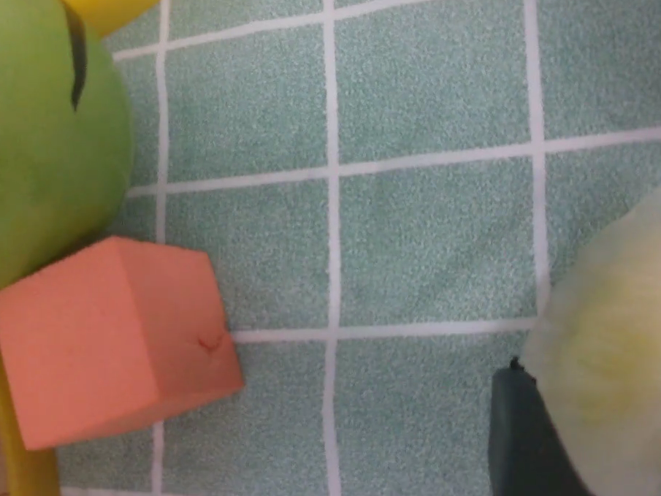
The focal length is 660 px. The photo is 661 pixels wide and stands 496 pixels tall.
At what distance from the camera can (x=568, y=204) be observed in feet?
0.453

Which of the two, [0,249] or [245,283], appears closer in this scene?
[0,249]

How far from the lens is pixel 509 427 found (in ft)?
0.296

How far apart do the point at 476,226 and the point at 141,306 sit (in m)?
0.073

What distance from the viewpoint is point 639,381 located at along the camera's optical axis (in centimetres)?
11.0

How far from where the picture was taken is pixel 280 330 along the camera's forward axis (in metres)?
0.160

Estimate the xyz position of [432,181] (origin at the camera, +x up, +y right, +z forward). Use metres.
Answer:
(0.015, 0.023, 0.150)

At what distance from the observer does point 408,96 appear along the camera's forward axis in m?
0.155

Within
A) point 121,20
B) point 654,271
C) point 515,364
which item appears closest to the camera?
point 654,271

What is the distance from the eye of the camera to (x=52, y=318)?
14.0 cm

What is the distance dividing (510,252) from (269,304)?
0.059 meters

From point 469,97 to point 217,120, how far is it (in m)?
0.065

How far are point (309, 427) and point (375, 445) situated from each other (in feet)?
0.054

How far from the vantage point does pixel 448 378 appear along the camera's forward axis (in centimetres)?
14.4

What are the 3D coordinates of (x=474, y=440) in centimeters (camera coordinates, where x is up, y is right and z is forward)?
(-4.1, 3.1, 14.0)

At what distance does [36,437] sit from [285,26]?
11.1cm

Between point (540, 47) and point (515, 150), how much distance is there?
2.3cm

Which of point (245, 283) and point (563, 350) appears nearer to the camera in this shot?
point (563, 350)

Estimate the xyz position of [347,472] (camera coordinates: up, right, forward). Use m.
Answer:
(-0.051, 0.004, 0.150)

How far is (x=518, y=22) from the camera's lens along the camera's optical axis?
147 mm

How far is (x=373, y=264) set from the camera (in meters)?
0.153

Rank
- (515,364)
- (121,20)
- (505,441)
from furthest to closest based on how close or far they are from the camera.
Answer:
(121,20)
(515,364)
(505,441)

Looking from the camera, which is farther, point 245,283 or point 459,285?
point 245,283
